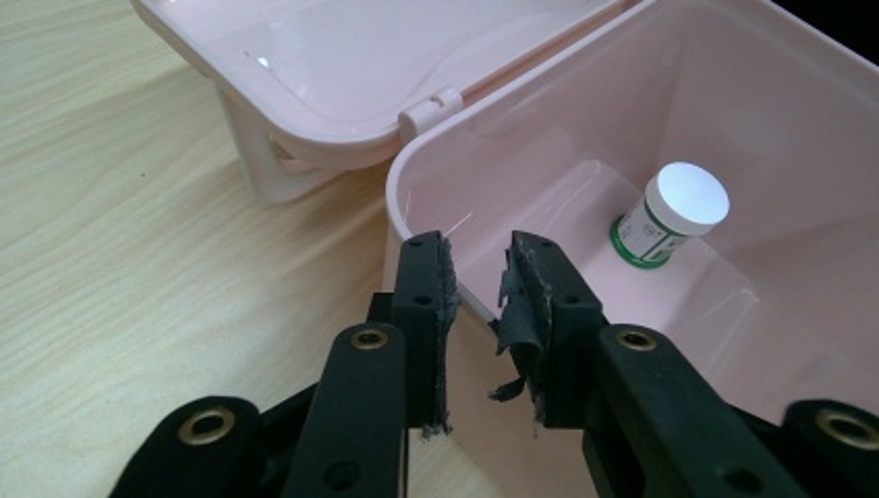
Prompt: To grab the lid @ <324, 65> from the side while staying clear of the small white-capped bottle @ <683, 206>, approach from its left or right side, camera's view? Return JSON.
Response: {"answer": "left"}

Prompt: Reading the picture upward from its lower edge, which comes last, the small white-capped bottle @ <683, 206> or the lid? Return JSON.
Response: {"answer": "the lid"}

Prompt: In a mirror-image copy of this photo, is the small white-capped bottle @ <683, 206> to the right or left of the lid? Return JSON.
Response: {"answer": "left"}

